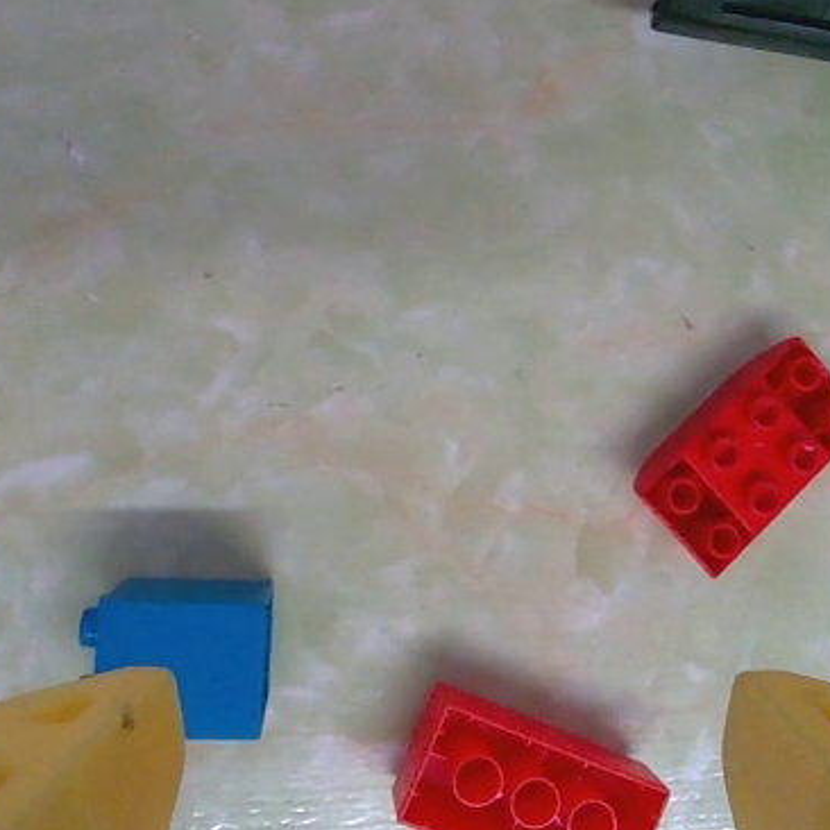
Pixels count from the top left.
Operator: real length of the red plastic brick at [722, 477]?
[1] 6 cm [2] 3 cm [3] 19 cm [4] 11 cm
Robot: 1
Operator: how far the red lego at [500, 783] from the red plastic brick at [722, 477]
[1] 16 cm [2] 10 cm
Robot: 2
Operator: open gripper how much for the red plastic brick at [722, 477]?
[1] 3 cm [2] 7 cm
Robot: 1
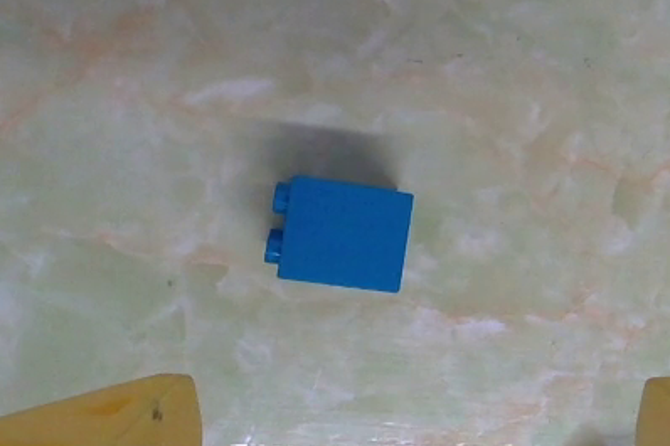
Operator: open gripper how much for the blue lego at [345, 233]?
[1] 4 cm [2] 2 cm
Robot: 1
